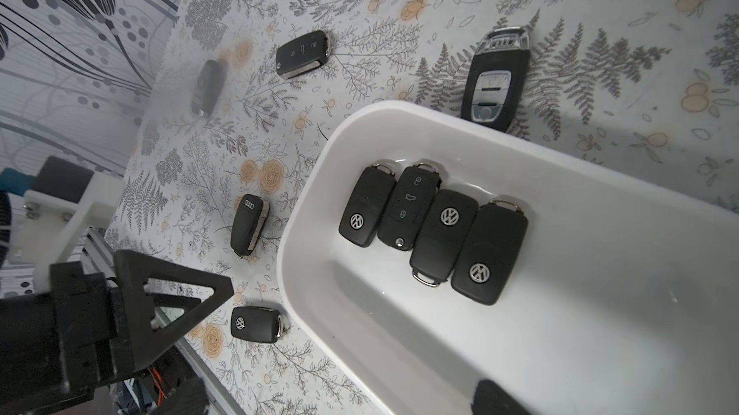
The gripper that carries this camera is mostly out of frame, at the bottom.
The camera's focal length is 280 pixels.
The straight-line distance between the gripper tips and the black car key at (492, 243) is 14.8 centimeters.
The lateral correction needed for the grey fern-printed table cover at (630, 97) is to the right.
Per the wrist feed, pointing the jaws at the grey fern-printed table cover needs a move up.
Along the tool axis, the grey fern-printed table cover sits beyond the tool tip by 13.5 centimeters.
